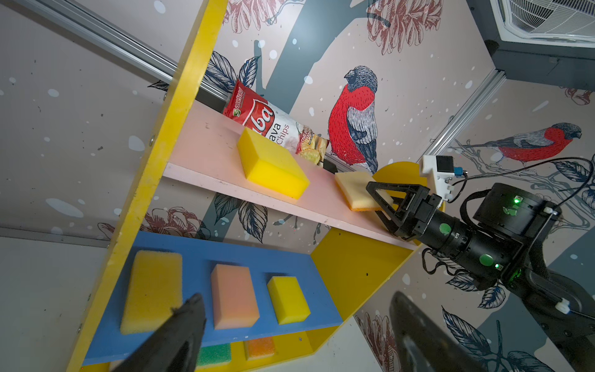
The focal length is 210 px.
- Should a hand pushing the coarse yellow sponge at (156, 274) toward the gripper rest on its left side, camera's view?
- yes
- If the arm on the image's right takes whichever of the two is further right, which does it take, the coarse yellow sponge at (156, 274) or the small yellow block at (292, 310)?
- the small yellow block
